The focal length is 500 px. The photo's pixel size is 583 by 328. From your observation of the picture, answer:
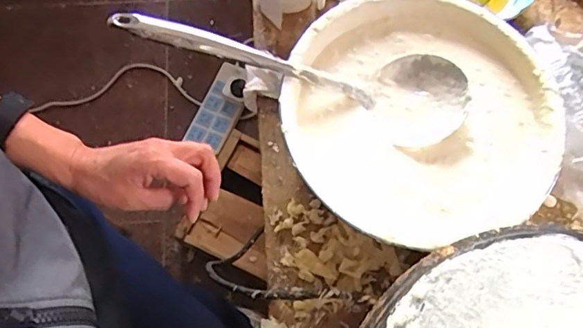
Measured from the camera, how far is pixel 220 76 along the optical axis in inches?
44.31

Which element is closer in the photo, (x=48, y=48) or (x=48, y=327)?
(x=48, y=327)

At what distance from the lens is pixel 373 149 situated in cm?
54.0

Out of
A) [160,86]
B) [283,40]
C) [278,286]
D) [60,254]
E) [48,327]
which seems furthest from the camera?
[160,86]

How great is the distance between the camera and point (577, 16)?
2.267 feet

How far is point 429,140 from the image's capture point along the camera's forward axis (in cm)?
53.5

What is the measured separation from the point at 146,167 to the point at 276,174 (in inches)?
8.45

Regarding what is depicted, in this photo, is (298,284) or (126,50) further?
(126,50)

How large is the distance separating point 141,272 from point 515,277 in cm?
36.4

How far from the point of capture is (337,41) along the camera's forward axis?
0.581 m

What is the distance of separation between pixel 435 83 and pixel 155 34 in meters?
0.306

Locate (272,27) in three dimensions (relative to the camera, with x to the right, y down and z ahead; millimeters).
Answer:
(-25, -182, 667)

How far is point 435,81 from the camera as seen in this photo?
0.564 metres

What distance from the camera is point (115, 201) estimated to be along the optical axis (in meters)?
0.420

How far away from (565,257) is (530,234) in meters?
0.032

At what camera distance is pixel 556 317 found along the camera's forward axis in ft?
1.342

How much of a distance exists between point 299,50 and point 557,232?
1.008 feet

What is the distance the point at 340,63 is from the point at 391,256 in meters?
0.224

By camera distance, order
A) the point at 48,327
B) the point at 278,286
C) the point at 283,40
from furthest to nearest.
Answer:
the point at 283,40 → the point at 278,286 → the point at 48,327

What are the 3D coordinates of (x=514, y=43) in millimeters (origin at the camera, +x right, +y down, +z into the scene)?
(246, -132, 557)

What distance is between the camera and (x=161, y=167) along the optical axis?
411 millimetres

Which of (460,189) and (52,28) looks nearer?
(460,189)

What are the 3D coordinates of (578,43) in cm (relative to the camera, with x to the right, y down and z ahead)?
(34.1, -14.3, 60.0)
